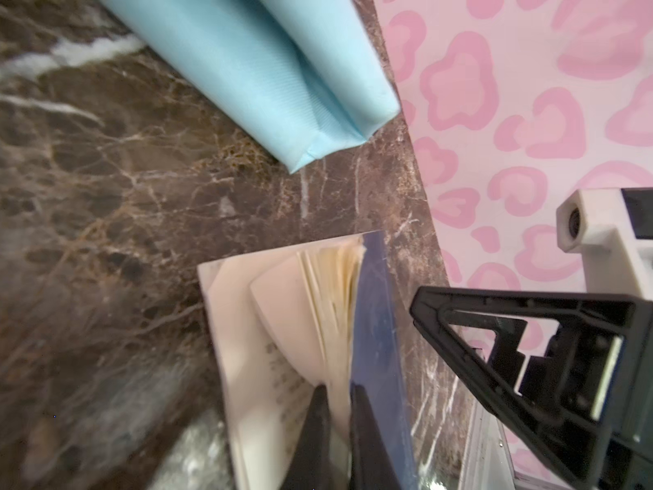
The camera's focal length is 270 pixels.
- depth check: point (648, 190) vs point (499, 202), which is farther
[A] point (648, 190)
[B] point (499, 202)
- [B]
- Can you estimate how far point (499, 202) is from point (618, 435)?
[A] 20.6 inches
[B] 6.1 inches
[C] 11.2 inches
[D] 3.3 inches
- [C]
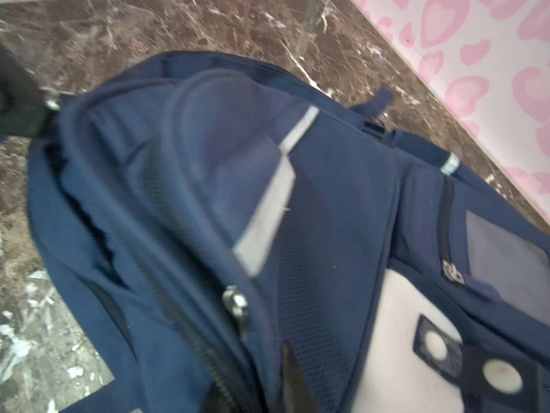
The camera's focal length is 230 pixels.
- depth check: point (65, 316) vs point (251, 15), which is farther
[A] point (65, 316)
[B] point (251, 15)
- [B]
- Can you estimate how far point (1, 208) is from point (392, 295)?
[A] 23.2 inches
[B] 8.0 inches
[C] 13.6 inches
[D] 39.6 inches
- [C]
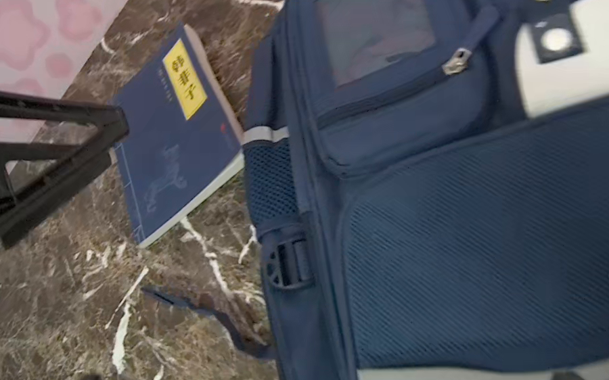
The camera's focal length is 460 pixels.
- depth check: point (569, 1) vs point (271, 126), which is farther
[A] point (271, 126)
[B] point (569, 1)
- [A]
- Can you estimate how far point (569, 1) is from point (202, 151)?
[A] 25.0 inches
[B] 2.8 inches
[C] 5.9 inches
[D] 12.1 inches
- [D]
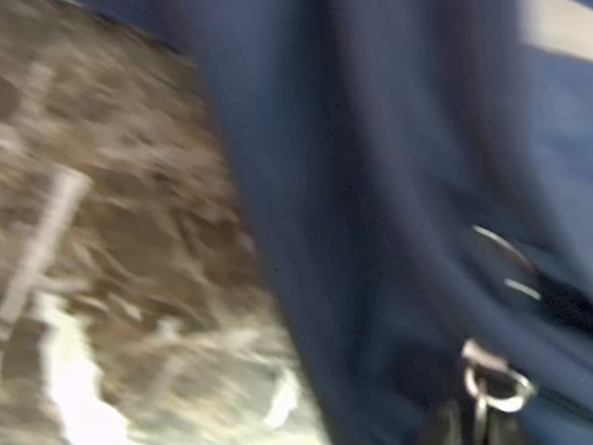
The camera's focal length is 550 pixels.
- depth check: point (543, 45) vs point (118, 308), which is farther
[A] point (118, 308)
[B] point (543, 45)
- [A]
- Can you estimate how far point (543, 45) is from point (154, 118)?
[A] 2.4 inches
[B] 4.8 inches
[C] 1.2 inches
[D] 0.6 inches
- [B]
